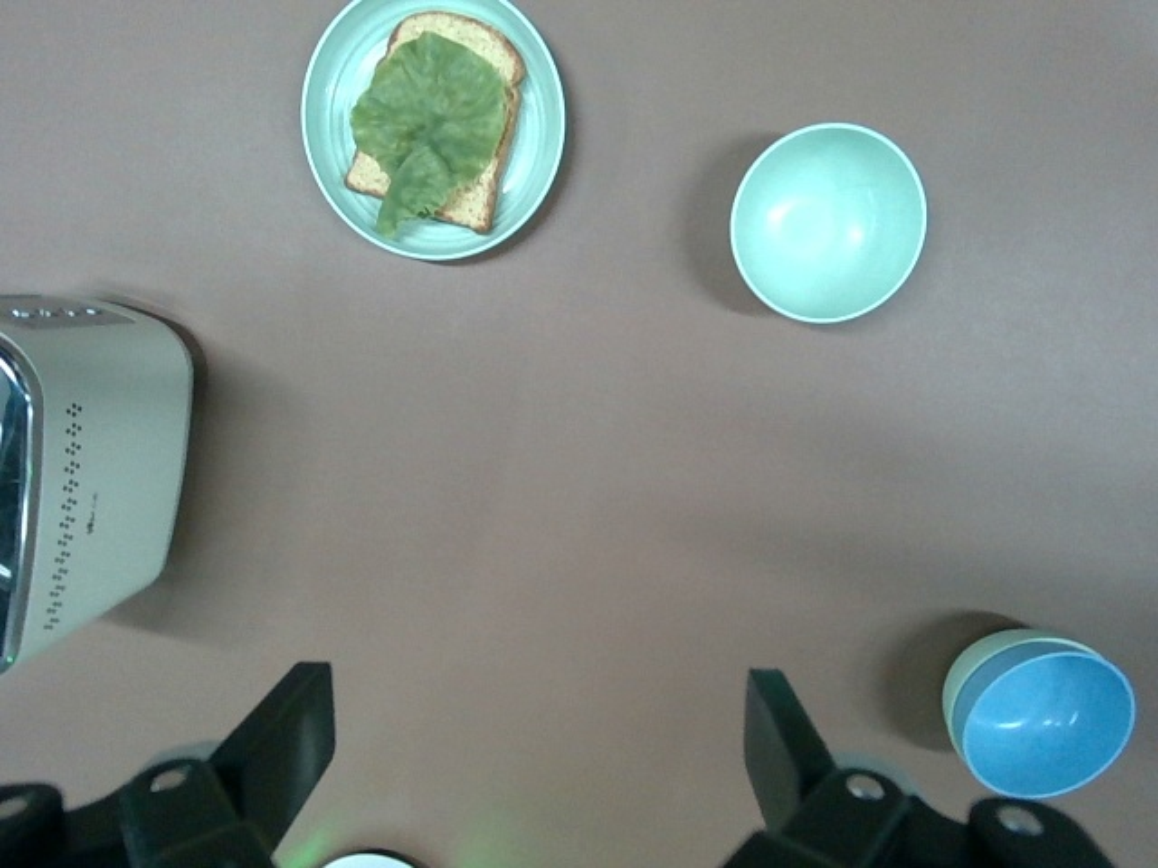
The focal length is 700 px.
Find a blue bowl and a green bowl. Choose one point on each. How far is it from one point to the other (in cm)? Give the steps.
Blue bowl: pixel (1043, 718), depth ~ 58.6 cm
Green bowl: pixel (829, 212), depth ~ 52.7 cm
Difference in the image plane ~ 45.4 cm
Depth difference = 58.6 - 52.7 = 5.9 cm
Straight-line distance = sqrt(difference in the image plane**2 + depth difference**2) = sqrt(45.4**2 + 5.9**2) = 45.8 cm
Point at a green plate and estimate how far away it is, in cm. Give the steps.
Location: (351, 46)
Edge pixels: (303, 130), (565, 130)
Apparent size = 565 - 303 = 262 px
Actual size ~ 19.9 cm
Depth = focal length * actual size / apparent size = 700 * 19.9 / 262 = 53.2 cm
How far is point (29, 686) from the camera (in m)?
0.67
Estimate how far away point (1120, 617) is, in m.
0.59
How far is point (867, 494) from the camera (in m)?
0.58
